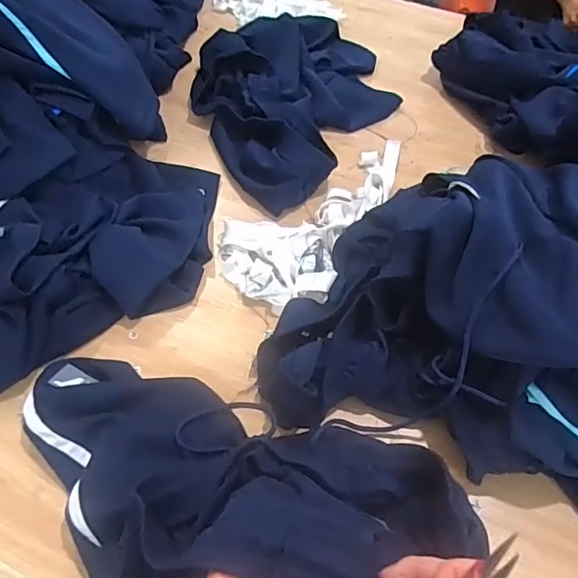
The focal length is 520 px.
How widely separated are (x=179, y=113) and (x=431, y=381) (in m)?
0.568

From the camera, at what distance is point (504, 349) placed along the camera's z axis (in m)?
0.450

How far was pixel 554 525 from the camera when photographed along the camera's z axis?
47.1 centimetres

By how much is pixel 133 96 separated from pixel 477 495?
2.042 ft

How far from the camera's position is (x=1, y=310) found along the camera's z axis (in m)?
0.526

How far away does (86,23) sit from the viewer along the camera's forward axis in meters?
0.678

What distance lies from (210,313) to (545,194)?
383 millimetres

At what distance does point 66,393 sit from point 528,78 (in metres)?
0.734

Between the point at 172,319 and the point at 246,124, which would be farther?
the point at 246,124

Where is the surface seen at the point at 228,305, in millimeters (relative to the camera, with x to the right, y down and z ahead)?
(-71, 20, 606)

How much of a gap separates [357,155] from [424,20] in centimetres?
41.1

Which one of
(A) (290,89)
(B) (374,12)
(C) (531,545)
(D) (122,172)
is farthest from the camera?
(B) (374,12)

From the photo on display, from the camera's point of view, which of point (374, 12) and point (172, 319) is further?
point (374, 12)

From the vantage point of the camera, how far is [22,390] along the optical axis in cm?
52.6

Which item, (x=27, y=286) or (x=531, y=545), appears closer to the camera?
(x=531, y=545)

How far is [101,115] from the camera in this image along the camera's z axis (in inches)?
26.35

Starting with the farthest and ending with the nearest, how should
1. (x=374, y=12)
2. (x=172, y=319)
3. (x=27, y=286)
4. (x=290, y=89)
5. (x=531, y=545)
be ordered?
(x=374, y=12) > (x=290, y=89) > (x=172, y=319) > (x=27, y=286) > (x=531, y=545)

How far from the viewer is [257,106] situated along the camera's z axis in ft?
2.469

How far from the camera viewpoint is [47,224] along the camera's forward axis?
0.581 m

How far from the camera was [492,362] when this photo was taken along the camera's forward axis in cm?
47.1

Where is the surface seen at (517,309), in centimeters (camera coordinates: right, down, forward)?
(19.9, 1.8, 44.4)

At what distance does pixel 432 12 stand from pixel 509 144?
1.303 feet

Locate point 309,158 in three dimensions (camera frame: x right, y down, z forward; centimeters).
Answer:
(2.6, -16.7, 65.5)
